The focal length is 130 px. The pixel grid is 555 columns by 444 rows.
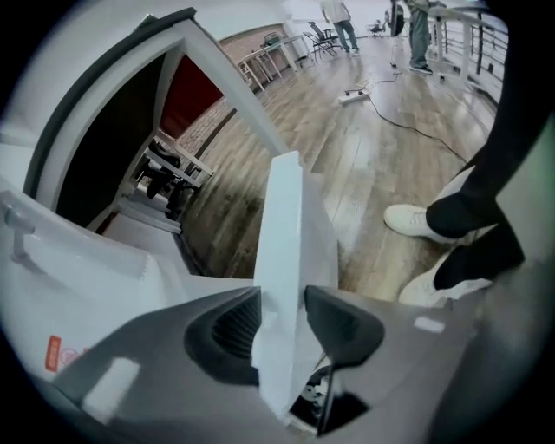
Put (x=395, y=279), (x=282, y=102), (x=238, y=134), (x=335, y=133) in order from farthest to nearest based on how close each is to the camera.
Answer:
(x=238, y=134)
(x=282, y=102)
(x=335, y=133)
(x=395, y=279)

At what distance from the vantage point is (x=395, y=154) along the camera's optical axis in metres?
0.432

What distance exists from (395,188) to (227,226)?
2.871ft

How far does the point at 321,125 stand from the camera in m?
0.724

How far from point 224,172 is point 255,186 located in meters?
0.527

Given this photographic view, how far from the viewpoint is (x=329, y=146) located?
62.1cm

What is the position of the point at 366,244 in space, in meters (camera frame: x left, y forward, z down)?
(-0.290, 0.392, 0.079)

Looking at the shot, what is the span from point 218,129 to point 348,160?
2361 millimetres

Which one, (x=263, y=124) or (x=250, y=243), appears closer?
(x=263, y=124)

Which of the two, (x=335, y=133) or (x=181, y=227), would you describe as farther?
(x=181, y=227)

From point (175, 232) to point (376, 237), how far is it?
1.551m

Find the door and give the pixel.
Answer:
(283, 225)

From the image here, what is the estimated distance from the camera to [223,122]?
1.918 metres

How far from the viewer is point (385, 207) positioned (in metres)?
0.398

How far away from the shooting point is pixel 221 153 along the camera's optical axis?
1350mm

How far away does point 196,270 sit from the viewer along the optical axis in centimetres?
73.5

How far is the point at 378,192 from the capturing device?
1.403 feet

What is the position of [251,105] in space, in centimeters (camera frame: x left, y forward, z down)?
(8.0, 29.0, -32.5)
